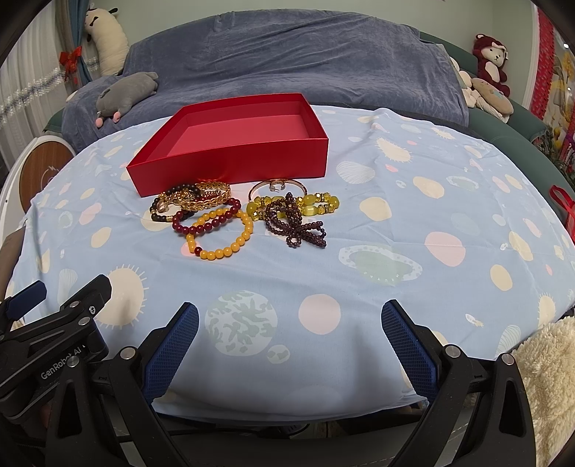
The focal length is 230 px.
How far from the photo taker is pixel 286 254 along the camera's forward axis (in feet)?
0.614

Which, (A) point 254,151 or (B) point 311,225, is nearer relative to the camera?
(B) point 311,225

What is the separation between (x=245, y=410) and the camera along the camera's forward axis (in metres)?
0.108

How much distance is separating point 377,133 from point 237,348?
373 millimetres

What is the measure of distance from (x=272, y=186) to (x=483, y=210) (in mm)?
285

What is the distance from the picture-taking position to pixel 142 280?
0.559 ft

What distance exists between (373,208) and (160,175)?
0.243m

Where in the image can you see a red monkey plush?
(492, 60)

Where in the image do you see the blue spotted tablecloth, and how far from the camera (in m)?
[418,233], 0.199 m

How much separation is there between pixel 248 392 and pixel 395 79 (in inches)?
55.53

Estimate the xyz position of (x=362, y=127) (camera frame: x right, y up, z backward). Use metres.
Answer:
(0.141, 0.204, -0.385)

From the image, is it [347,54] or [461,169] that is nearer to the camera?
[461,169]

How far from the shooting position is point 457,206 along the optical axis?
0.748ft

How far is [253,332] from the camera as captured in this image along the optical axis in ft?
0.469

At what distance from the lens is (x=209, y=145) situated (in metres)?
0.336

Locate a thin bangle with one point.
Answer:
(278, 185)

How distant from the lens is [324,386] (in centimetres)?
11.6

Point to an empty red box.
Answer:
(230, 161)

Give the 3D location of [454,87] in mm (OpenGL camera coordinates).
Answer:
(992, 892, -873)

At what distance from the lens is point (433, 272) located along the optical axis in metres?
0.168

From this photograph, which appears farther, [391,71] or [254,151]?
[391,71]
